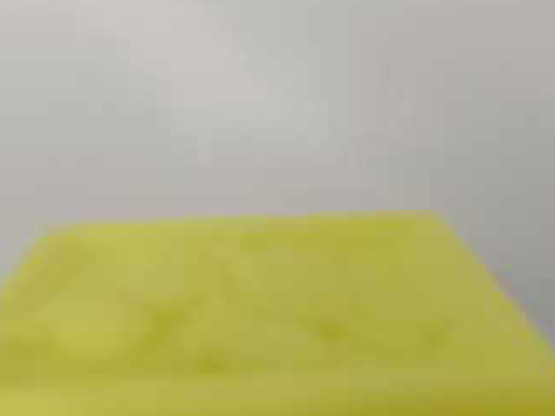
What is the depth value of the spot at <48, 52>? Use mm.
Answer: 210 mm.
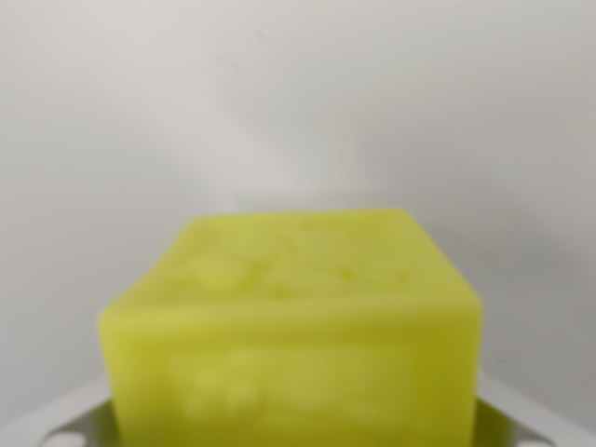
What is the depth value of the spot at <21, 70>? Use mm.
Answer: 138 mm.
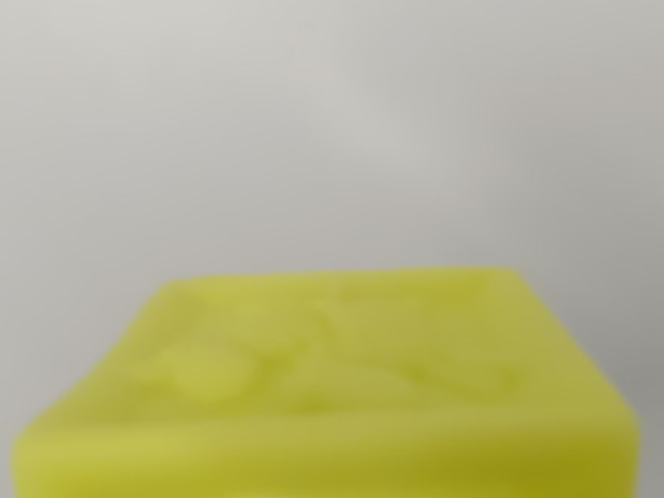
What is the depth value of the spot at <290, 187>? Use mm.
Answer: 285 mm.
